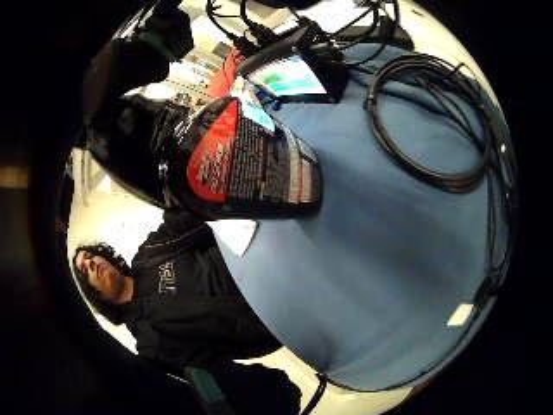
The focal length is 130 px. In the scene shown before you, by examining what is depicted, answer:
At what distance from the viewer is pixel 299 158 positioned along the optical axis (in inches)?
4.85

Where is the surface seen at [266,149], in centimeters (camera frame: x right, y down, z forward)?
(-1.0, -3.8, 9.4)

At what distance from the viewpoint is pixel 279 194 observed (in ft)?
0.35

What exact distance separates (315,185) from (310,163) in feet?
0.08

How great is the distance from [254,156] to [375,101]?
0.16 meters

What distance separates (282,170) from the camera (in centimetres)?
10.5

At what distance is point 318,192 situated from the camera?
0.15 meters

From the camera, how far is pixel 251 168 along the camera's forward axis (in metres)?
0.09

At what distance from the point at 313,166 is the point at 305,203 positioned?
0.04m

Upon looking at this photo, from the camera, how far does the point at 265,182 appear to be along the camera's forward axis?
3.72 inches

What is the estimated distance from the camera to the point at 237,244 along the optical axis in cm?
24.8

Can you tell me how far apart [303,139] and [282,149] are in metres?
0.09

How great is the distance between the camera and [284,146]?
10.8 centimetres

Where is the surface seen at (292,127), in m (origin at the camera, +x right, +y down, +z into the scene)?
(0.020, -0.121, 0.198)

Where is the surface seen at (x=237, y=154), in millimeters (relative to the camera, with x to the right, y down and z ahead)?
(-28, -29, 80)

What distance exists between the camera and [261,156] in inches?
3.58

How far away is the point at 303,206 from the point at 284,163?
0.05 meters
